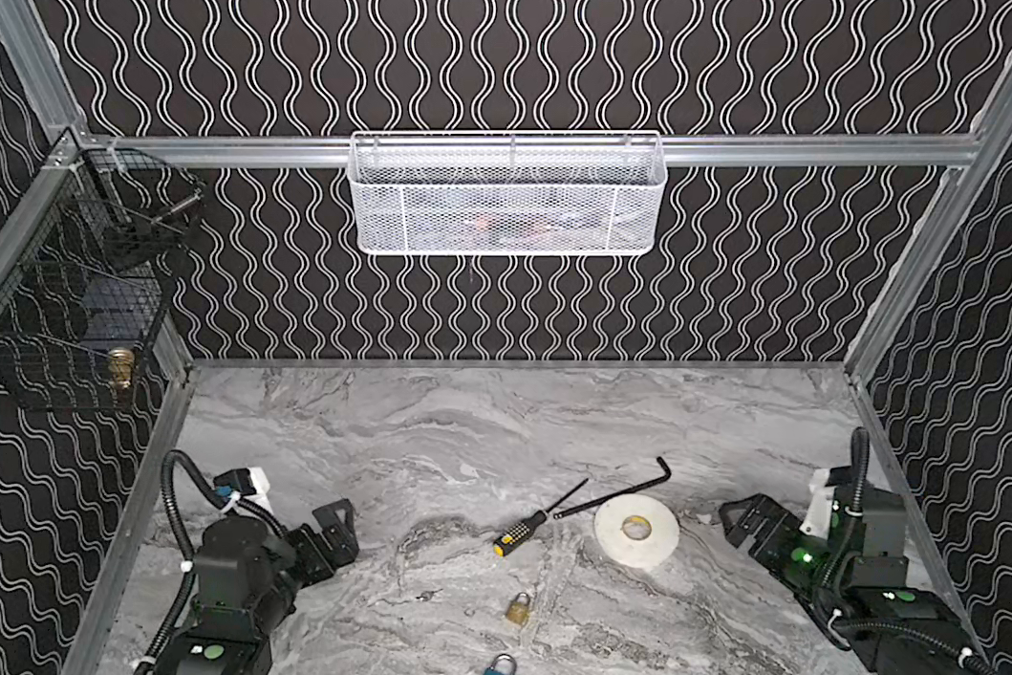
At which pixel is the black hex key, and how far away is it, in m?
(660, 462), 1.096 m
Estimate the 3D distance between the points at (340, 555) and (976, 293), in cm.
90.5
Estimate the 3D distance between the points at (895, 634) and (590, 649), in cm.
40.2
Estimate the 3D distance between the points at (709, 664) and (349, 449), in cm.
60.0
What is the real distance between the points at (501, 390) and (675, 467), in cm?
30.7
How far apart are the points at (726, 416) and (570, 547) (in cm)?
36.9
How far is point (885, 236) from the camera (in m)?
1.066
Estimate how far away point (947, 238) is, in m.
1.026
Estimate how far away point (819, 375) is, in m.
1.212
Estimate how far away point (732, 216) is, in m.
1.051
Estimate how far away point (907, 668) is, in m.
0.568
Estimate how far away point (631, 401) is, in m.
1.173
